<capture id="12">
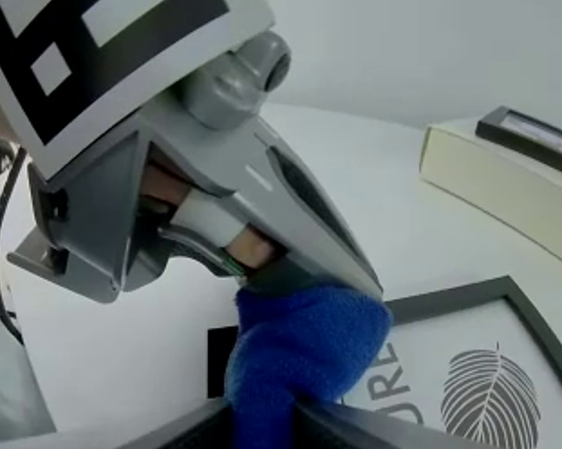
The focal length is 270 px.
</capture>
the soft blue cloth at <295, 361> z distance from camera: 8 cm
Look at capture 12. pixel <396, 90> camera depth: 51 cm
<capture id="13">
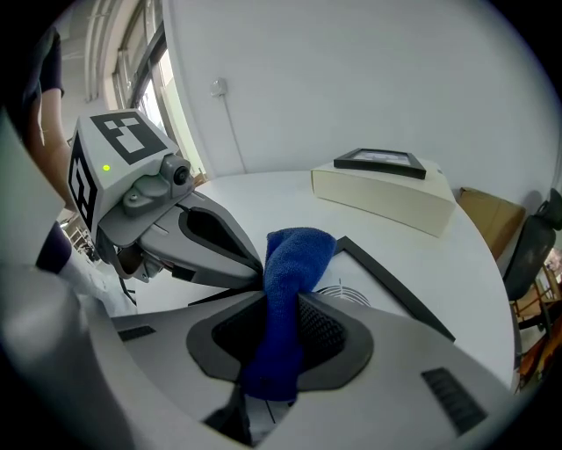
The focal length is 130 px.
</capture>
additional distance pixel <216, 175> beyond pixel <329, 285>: 74 cm
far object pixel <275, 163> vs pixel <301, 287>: Pixel <275, 163>
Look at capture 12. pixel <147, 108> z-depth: 7 cm
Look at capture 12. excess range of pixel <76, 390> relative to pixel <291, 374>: 3 cm
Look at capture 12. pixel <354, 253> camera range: 14 cm
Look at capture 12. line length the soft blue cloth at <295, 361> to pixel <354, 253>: 7 cm
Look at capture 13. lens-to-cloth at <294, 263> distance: 11 cm
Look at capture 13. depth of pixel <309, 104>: 38 cm
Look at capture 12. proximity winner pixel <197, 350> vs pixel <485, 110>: Pixel <197, 350>
